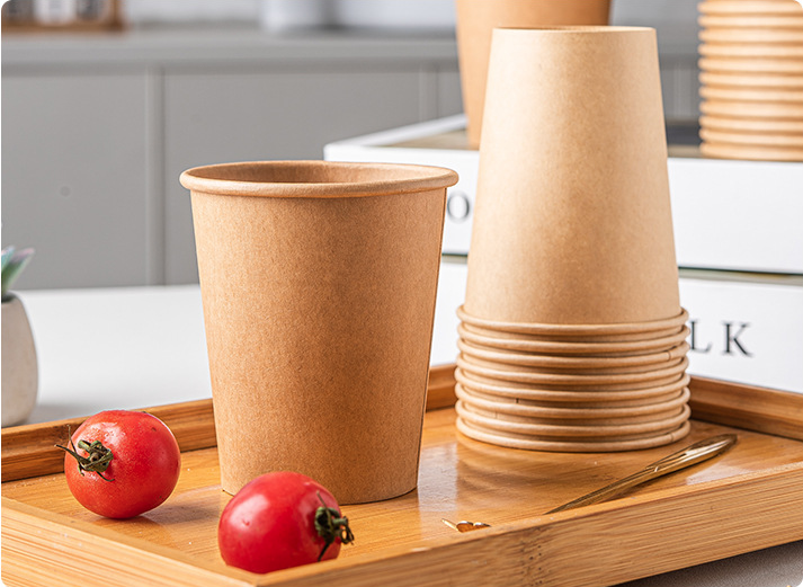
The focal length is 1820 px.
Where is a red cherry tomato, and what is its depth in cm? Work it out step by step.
Location: (280, 524)
Edges: (217, 533), (346, 518)
Size in pixels = sqrt((346 - 217)^2 + (533 - 518)^2) = 130 px
Real size ≈ 3.4 cm
Distance from the camera = focal length * real size / size in pixels = 1820 * 3.4 / 130 = 47.6 cm
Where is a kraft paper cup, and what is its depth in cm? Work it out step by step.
Location: (320, 317)
Edges: (310, 161), (340, 499)
Size in pixels = sqrt((340 - 310)^2 + (499 - 161)^2) = 339 px
Real size ≈ 10.0 cm
Distance from the camera = focal length * real size / size in pixels = 1820 * 10.0 / 339 = 53.7 cm
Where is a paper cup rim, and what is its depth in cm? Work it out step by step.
Location: (310, 185)
Edges: (179, 178), (456, 178)
Size in pixels = 456 - 179 = 277 px
Real size ≈ 8.4 cm
Distance from the camera = focal length * real size / size in pixels = 1820 * 8.4 / 277 = 55.2 cm
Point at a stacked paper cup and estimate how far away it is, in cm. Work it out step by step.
Location: (574, 250)
Edges: (571, 450), (574, 27)
Size in pixels = sqrt((574 - 571)^2 + (450 - 27)^2) = 423 px
Real size ≈ 14.1 cm
Distance from the camera = focal length * real size / size in pixels = 1820 * 14.1 / 423 = 60.7 cm
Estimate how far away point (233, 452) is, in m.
0.553
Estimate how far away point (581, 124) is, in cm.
60.3
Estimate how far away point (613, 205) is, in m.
0.603
